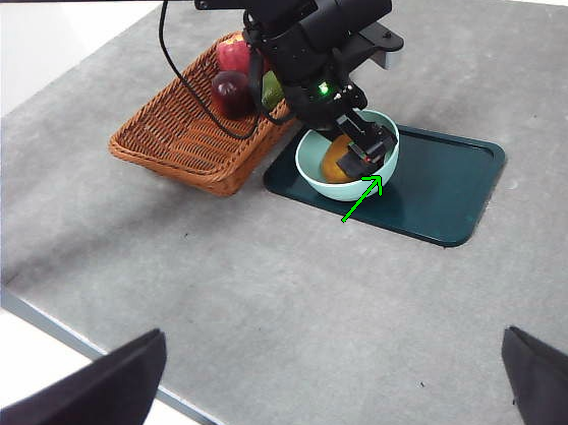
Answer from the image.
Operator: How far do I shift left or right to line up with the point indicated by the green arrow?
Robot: Seen from the wrist camera, the point indicated by the green arrow is offset from the fingertips by 4.8 centimetres to the right.
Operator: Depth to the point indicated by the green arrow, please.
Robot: The range from the camera to the point indicated by the green arrow is 48.9 centimetres.
